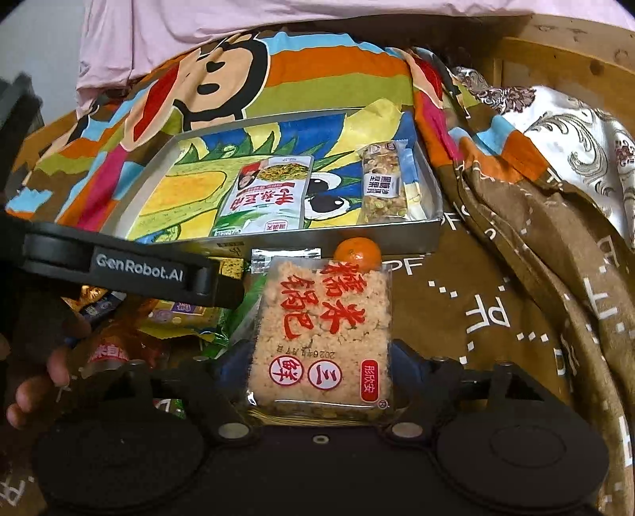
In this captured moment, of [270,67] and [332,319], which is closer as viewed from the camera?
[332,319]

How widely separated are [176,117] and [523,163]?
484 millimetres

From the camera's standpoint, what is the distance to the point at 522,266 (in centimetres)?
15.4

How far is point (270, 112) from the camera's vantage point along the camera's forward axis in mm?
407

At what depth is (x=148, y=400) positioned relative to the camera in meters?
0.064

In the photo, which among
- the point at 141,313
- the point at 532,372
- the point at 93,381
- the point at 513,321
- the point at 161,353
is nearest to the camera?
the point at 93,381

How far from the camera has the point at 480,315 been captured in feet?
0.505

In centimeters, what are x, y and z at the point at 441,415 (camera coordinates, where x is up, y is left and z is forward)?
(-3.4, -2.8, 6.1)

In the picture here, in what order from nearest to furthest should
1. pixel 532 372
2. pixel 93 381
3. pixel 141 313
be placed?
pixel 93 381, pixel 532 372, pixel 141 313

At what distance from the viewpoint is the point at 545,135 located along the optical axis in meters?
0.216

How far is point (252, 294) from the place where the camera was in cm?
19.8

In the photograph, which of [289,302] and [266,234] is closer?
[289,302]

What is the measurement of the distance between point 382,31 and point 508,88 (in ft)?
1.112

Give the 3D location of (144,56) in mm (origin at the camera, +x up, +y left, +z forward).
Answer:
(598, 487, 537)

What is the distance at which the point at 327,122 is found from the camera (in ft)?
1.207

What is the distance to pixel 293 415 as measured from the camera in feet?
0.401

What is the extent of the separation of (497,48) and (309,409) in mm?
696

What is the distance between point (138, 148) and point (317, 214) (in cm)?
31.4

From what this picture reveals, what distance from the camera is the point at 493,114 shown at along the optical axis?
29.6 centimetres

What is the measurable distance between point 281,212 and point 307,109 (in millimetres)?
235

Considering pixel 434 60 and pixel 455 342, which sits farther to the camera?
pixel 434 60

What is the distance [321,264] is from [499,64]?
62.4cm

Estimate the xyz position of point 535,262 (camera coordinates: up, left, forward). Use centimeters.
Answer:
(0.7, -12.8, 14.4)
